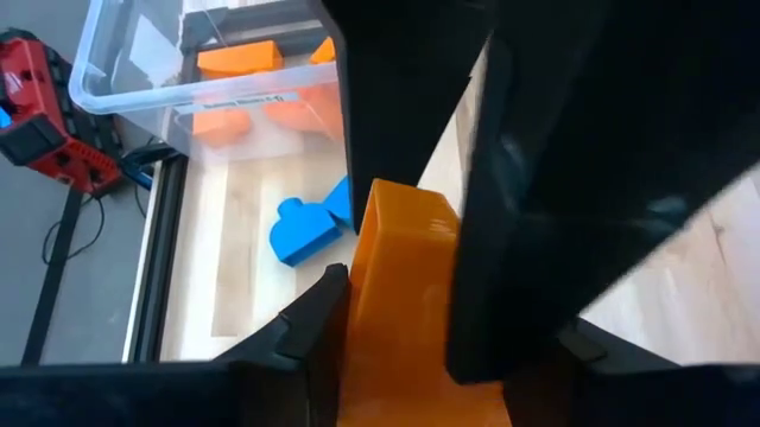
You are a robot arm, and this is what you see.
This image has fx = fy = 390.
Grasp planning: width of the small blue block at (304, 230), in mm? roughly 62 mm
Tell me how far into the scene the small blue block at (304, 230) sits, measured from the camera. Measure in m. roughly 0.37 m
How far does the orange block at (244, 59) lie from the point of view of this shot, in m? roughly 0.45 m
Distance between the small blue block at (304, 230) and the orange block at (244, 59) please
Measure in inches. roughly 9 in
